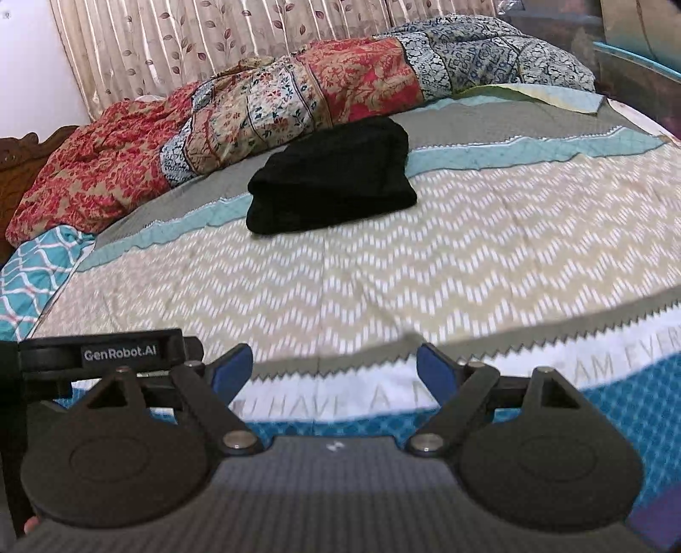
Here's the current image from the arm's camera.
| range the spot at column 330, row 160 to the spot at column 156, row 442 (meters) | 0.35 |
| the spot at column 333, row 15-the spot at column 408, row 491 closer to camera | spot at column 408, row 491 |
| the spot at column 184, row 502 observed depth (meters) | 0.04 |
